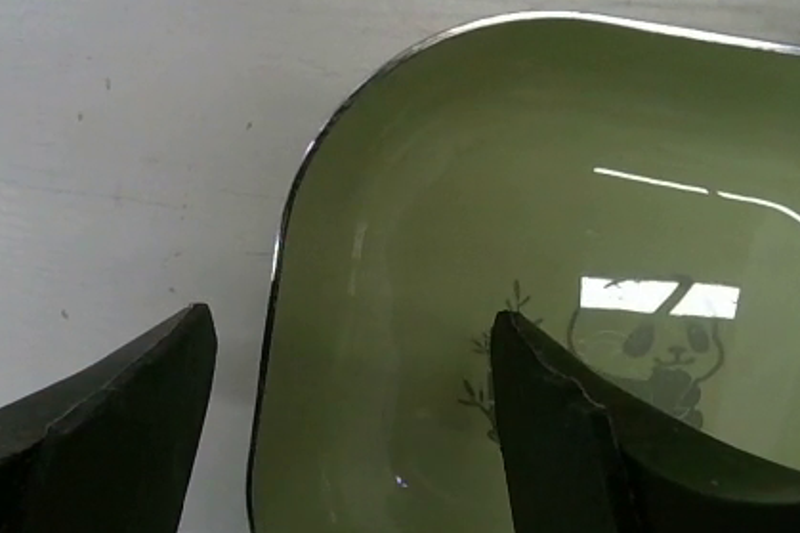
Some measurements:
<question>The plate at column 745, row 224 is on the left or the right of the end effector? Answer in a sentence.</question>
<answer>Aligning the TCP with the plate at column 745, row 224 requires a shift to the right.</answer>
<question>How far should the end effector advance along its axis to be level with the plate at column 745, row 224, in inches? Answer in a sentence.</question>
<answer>To be level with the plate at column 745, row 224, the gripper must still advance 1.0 in.</answer>
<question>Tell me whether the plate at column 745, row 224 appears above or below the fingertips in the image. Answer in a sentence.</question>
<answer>In the image, the plate at column 745, row 224 is above the fingertips.</answer>
